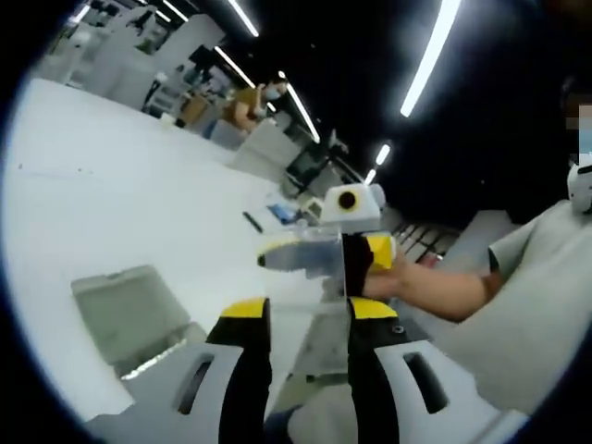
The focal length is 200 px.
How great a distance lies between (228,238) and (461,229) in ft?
15.10

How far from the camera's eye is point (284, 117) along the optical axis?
4.86m

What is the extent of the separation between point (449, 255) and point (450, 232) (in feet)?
5.51

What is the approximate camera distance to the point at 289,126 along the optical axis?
502.8cm

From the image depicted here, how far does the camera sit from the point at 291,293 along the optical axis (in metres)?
0.11

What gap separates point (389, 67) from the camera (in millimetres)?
2104

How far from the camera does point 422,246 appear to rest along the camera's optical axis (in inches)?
167.02

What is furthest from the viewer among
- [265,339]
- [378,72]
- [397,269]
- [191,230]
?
[378,72]

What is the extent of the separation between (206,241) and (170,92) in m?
2.78

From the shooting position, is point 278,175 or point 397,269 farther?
point 278,175

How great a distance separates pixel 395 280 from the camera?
254 millimetres

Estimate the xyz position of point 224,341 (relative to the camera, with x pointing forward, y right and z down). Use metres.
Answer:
(0.062, -0.032, 0.051)

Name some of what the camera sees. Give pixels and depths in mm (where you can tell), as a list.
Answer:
- dual guide fixture (124, 314)
- divider (314, 268): 114 mm
- white bench (111, 193)

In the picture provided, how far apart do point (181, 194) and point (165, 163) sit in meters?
0.17

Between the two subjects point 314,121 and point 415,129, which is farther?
point 314,121

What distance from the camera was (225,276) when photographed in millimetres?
423

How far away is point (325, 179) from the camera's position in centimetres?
554.8

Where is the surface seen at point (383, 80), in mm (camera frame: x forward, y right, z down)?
(2449, 1283, -2191)
